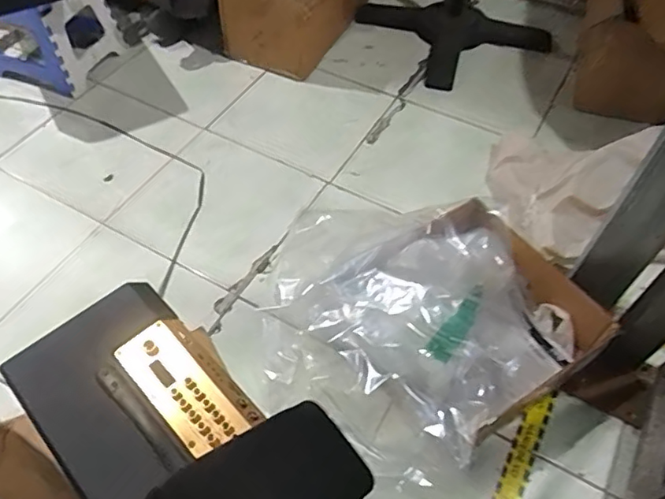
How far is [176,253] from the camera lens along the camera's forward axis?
1246mm

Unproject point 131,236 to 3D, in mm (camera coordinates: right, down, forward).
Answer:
(-469, -31, 1281)

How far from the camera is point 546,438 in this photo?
104.4 centimetres

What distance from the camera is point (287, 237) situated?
1.28 metres

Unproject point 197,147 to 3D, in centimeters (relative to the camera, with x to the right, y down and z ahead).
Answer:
(-35.6, -27.0, 144.7)

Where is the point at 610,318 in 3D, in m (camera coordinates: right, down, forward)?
(0.513, 0.128, 1.036)

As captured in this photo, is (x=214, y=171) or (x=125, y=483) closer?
(x=125, y=483)

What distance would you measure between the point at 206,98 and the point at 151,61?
26.2 centimetres

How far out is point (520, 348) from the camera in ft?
3.64

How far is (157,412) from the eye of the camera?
29.74 inches

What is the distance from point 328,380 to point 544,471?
42.6cm

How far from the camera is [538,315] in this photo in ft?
3.75

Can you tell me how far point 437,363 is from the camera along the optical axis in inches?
38.01

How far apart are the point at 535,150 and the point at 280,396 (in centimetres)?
89.5

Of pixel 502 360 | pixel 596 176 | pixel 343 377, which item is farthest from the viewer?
pixel 596 176

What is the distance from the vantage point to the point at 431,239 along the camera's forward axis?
1.14 meters

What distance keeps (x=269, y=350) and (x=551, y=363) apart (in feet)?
1.83

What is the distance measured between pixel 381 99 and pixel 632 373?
93.2cm

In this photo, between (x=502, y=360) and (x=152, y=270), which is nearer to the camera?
(x=502, y=360)

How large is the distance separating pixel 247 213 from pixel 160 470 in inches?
28.63

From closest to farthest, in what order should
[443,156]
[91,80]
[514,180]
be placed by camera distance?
[514,180] < [443,156] < [91,80]

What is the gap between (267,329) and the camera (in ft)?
3.68

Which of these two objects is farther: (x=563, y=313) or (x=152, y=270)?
(x=152, y=270)
